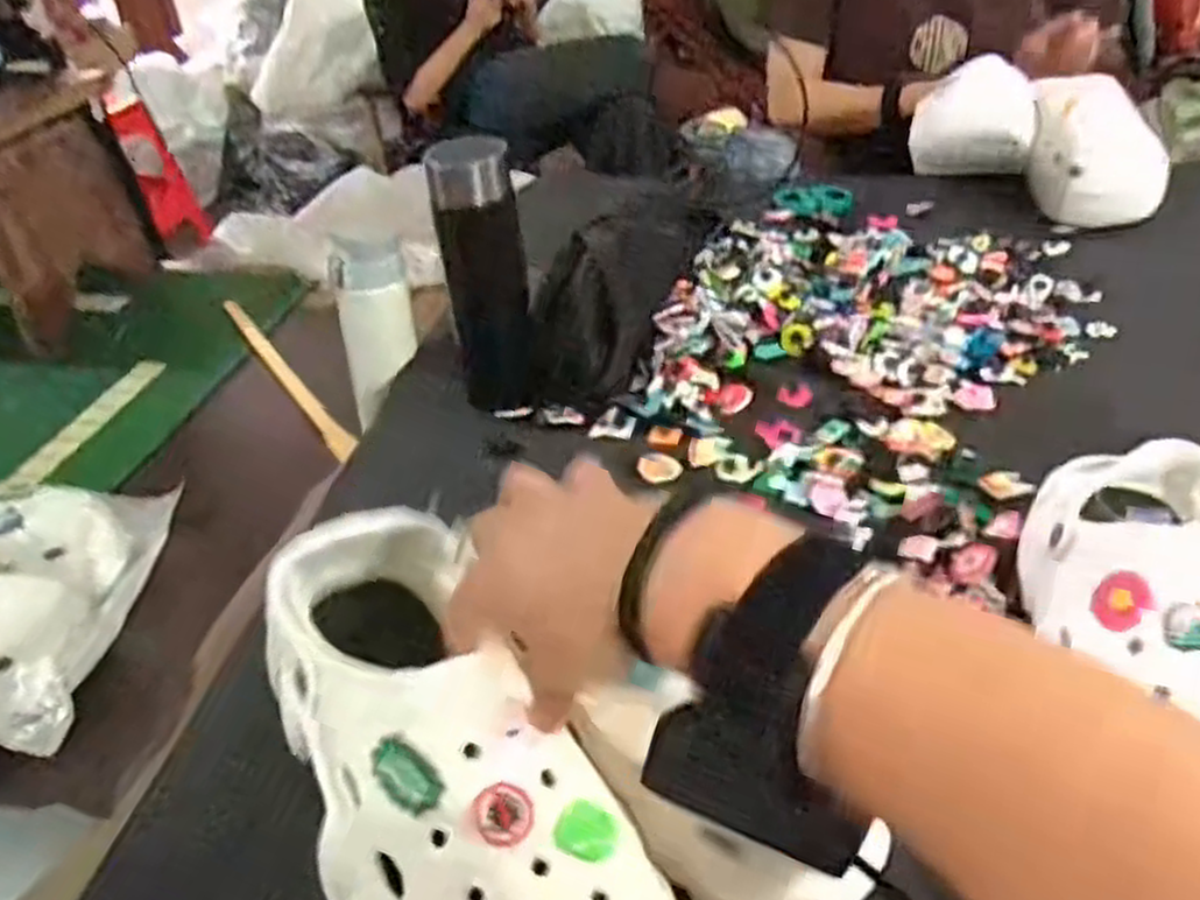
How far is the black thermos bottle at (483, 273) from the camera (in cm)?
71.3
